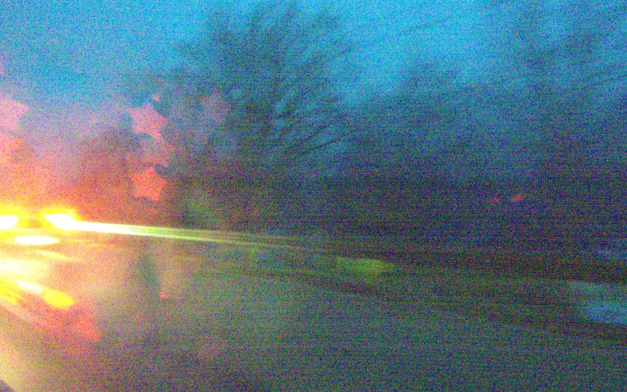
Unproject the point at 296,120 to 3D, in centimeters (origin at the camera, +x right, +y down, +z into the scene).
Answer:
(-116, -506, 2836)

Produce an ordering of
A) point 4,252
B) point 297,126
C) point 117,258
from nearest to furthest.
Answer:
point 4,252
point 117,258
point 297,126

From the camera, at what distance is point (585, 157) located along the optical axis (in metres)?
18.0

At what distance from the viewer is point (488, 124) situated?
21479 mm

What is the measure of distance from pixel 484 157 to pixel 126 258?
63.7 feet

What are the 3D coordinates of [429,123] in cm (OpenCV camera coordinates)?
(656, -400, 2283)

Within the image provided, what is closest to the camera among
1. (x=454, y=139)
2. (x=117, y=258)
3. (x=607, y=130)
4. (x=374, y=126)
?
(x=117, y=258)

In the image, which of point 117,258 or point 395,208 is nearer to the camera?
point 117,258

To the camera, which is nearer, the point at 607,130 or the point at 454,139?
the point at 607,130

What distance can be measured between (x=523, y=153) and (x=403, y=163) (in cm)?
685

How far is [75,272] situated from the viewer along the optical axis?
10231 mm

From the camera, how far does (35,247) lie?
31.8 ft

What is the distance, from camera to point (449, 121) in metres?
23.4

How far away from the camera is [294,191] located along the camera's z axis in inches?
1361

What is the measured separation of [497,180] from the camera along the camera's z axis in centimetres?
1993

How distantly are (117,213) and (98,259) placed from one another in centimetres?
5060

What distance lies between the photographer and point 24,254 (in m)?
9.55

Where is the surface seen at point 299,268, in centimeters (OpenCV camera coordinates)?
(-84, 460, 2679)

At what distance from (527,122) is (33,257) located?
59.9 ft

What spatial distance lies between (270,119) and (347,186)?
971 cm

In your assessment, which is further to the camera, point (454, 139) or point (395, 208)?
point (395, 208)

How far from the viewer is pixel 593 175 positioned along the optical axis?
677 inches

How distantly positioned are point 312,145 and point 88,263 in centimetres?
2398
